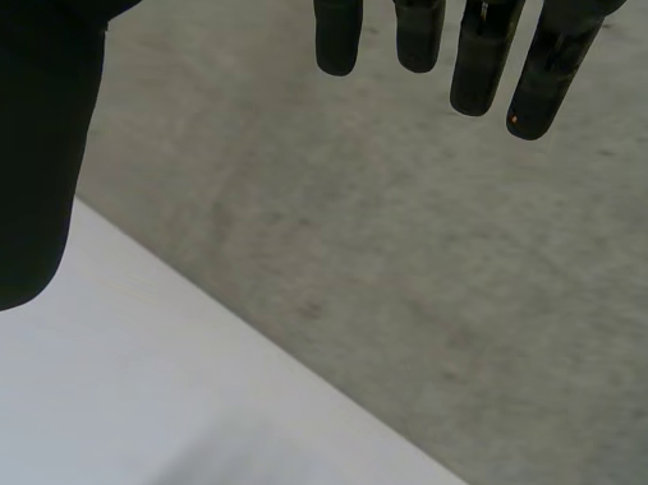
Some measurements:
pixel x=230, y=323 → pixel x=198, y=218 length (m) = 0.159
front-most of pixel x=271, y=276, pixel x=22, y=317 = pixel x=22, y=317
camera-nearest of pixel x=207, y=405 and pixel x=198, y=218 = pixel x=207, y=405
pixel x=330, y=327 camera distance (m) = 0.697
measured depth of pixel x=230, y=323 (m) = 0.688
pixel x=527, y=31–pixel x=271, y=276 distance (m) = 0.449
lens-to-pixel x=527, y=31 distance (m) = 0.607
